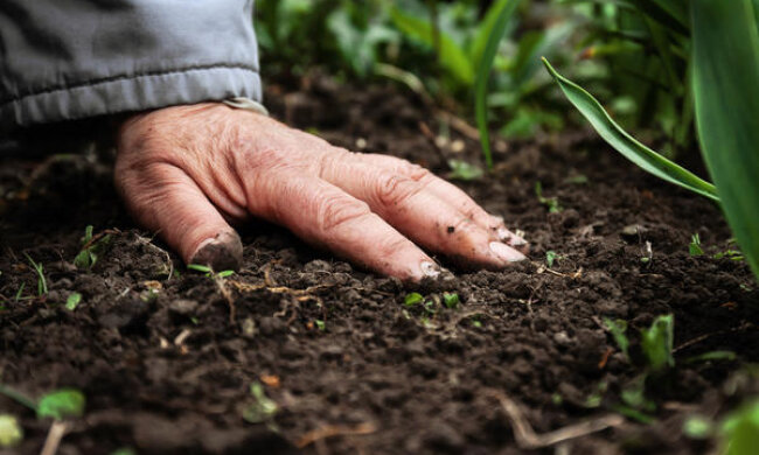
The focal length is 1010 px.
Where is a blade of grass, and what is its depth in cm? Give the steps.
Position in the image: (627, 140)
Endpoints: (543, 61), (718, 198)
Size in pixels = √((718 - 543)² + (198 - 61)²) = 222 px
Real size ≈ 10.0 cm
Depth = focal length · real size / size in pixels = 1010 · 10.0 / 222 = 45.5 cm
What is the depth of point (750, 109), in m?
0.394
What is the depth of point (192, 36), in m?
0.558
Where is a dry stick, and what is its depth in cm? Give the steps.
Position in the image: (550, 436)
Endpoints: (509, 420), (621, 424)
Size in pixels = √((621 - 509)² + (424 - 420)²) = 112 px
Real size ≈ 4.2 cm
Depth = focal length · real size / size in pixels = 1010 · 4.2 / 112 = 37.9 cm
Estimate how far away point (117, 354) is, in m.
0.416
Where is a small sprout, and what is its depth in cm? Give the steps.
Position in the image: (659, 342)
Endpoints: (656, 370), (662, 316)
Size in pixels = √((662 - 656)² + (370 - 316)²) = 54 px
Real size ≈ 2.2 cm
Depth = focal length · real size / size in pixels = 1010 · 2.2 / 54 = 41.1 cm
